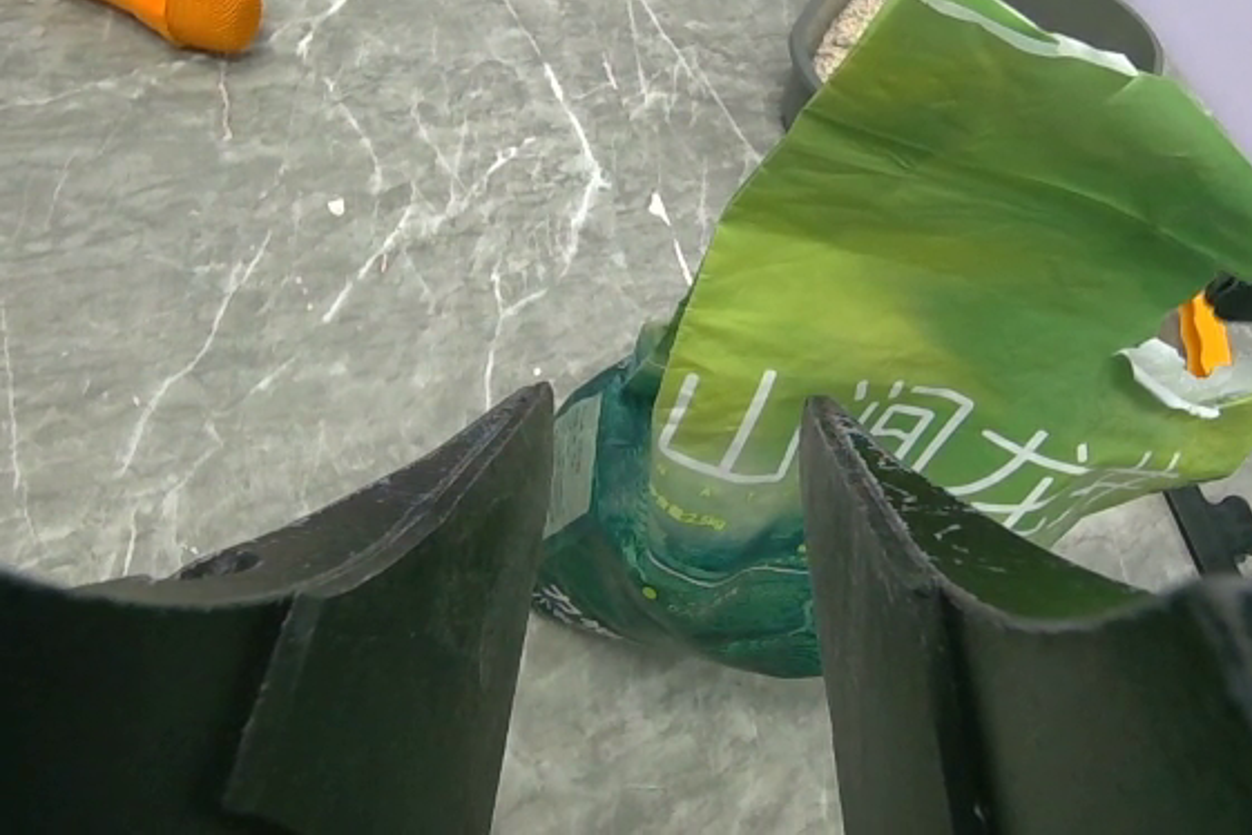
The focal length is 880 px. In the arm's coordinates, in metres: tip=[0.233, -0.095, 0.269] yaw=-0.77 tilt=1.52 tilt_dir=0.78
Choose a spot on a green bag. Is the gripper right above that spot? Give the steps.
Green bag: at (969, 237)
Going straight down, the gripper lands at: (477, 708)
Offset right in the picture: about 0.067 m
Offset up in the picture: about 0.056 m
Picture right, in the arm's axes = (cos(yaw), sin(yaw)) = (cos(-0.77), sin(-0.77)) = (0.718, -0.696)
Picture up, in the arm's axes = (-sin(yaw), cos(yaw)) = (0.696, 0.718)
Move = offset right * picture right + offset up * picture up = 0.067 * (0.718, -0.696) + 0.056 * (0.696, 0.718) = (0.087, -0.006) m
New position = tip + move = (0.233, -0.095) + (0.087, -0.006) = (0.320, -0.101) m
Length of the move = sqrt(0.087^2 + (-0.006)^2) = 0.087 m
Lined up (within 0.02 m)? 0.087 >= 0.02, so no
